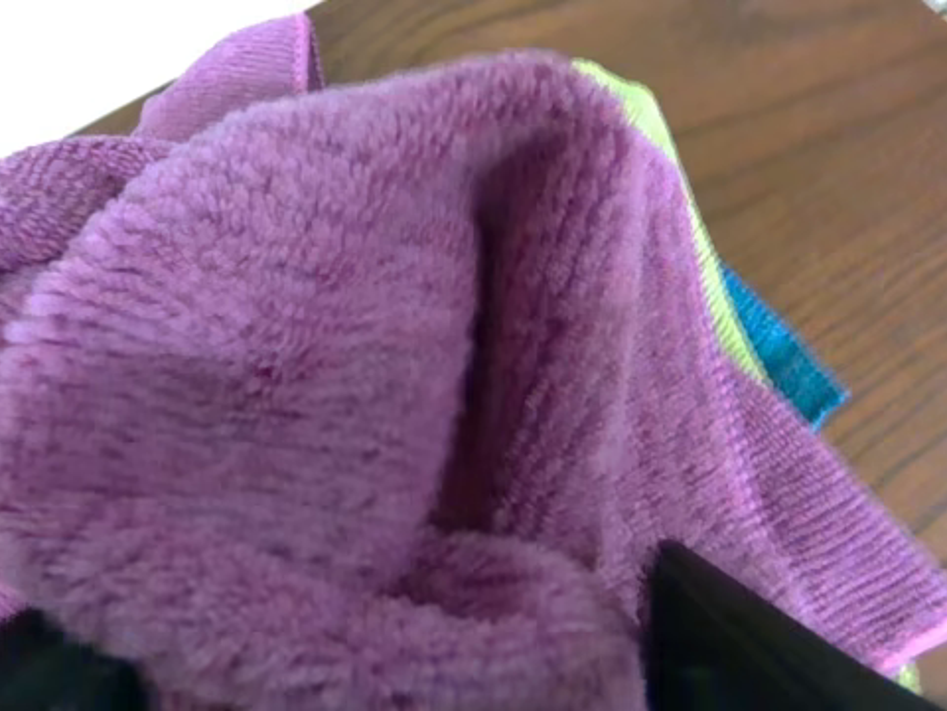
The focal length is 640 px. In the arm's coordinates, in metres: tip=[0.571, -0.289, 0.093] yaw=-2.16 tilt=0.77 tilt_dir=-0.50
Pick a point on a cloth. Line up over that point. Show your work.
Cloth: pixel (324, 405)
Going straight down, the gripper lands at: (403, 587)
Gap right in the image ≈ -0.006 m
Gap up in the image ≈ 0.019 m
Image right, in the arm's axes = (cos(yaw), sin(yaw)) = (cos(-2.16), sin(-2.16)) = (-0.556, -0.831)
Image up, in the arm's axes = (-sin(yaw), cos(yaw)) = (0.831, -0.556)
Move = gap right * image right + gap up * image up = -0.006 * (-0.556, -0.831) + 0.019 * (0.831, -0.556) = (0.019, -0.006) m
Goal = tip + move = (0.571, -0.289) + (0.019, -0.006) = (0.590, -0.295) m
Distance to move = sqrt(0.019^2 + (-0.006)^2) = 0.01992 m
Lined up before moving (within 0.02 m)? 0.01992 < 0.02, so yes
